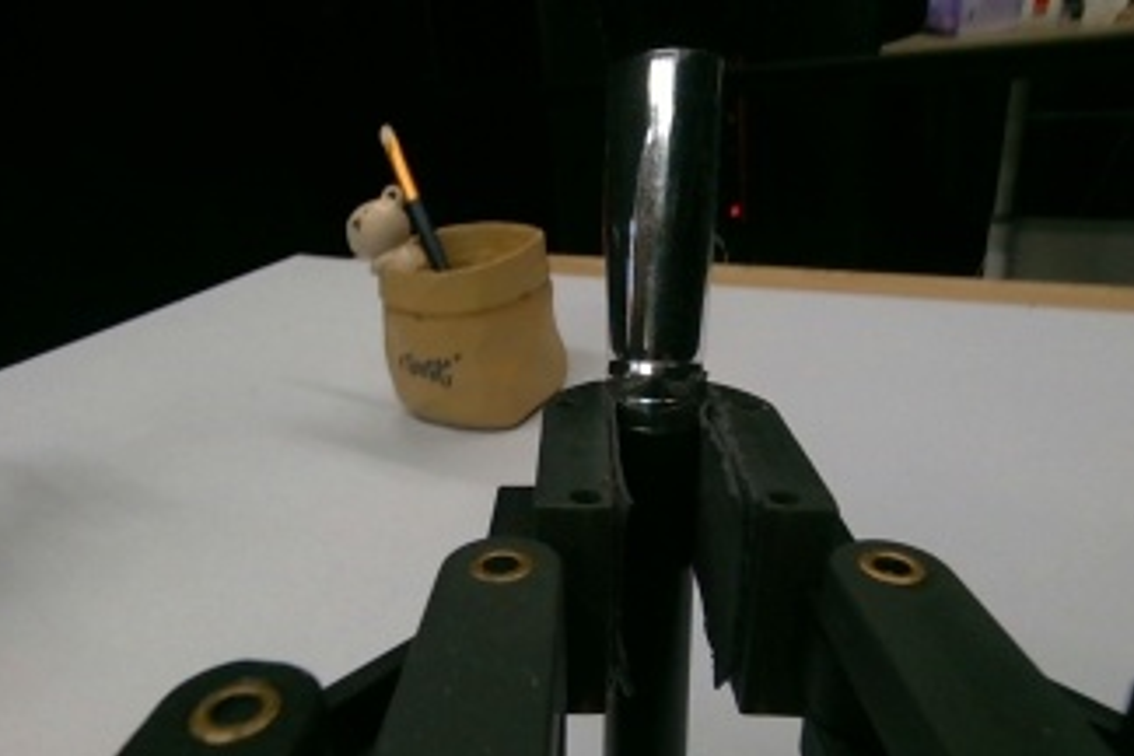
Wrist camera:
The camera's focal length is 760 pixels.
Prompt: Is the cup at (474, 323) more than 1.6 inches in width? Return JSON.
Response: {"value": true}

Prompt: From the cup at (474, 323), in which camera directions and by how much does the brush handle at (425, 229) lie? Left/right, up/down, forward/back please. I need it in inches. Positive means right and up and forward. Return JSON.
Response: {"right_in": -1.0, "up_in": 1.8, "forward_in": 1.0}

